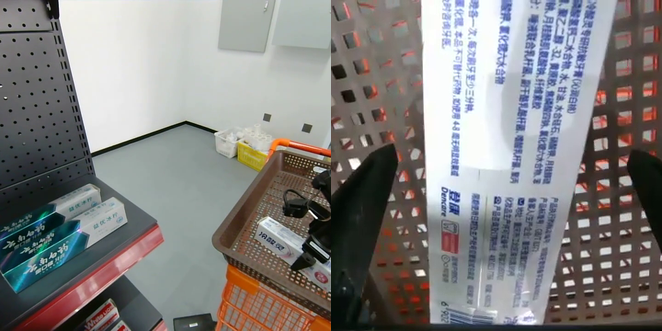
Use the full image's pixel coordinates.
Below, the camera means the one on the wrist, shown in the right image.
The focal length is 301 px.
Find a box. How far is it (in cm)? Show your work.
Position in the image: (508, 156)
Opposite edges: (426, 162), (580, 162)
Apparent size = 580 - 426 = 154 px
Actual size ≈ 4.2 cm
Distance from the camera = focal length · actual size / apparent size = 301 · 4.2 / 154 = 8.2 cm
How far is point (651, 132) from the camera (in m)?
0.142
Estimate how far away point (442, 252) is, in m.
0.096
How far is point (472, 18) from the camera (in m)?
0.066
